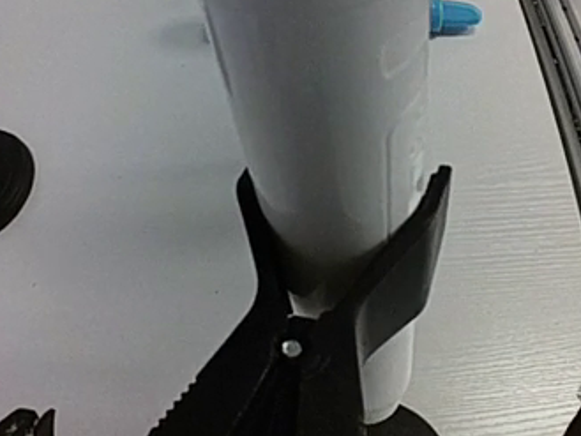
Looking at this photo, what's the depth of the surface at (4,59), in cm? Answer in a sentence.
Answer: In camera coordinates, the surface at (4,59) has a depth of 56.2 centimetres.
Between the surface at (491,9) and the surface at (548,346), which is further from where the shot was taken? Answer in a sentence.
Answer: When the surface at (548,346) and the surface at (491,9) are compared by camera distance, the farther is the surface at (491,9).
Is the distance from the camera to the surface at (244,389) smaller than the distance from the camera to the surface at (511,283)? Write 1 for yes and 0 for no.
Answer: 1
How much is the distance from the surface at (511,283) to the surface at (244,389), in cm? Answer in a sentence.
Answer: Taking depth into account, the surface at (511,283) and the surface at (244,389) are 32.6 centimetres apart.
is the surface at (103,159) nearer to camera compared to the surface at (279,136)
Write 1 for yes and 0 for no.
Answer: 0
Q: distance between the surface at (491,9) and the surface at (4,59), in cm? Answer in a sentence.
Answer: The distance of the surface at (491,9) from the surface at (4,59) is about 48.8 centimetres.
